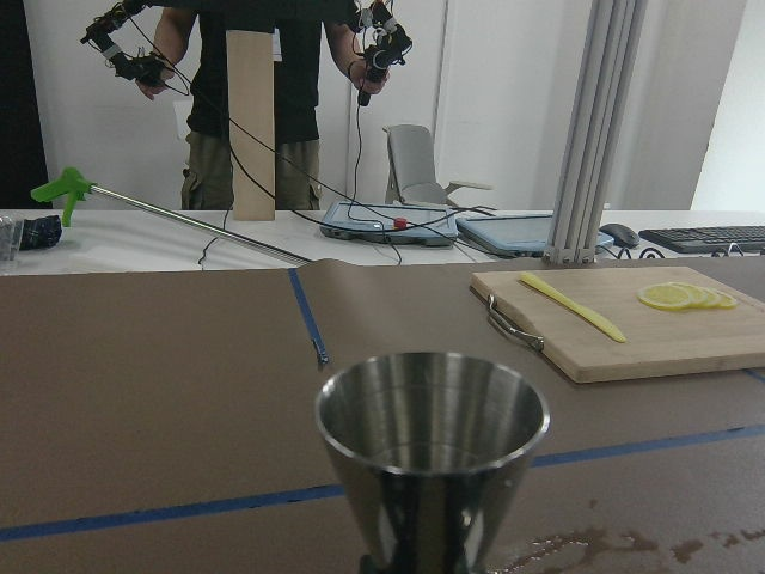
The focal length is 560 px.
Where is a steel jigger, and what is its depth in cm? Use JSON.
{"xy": [433, 478], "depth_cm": 15.8}
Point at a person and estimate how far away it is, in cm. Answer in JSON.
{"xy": [304, 72], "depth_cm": 161.6}
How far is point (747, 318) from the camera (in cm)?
61.5
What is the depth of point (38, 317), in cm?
53.9
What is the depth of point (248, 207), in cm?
124.7
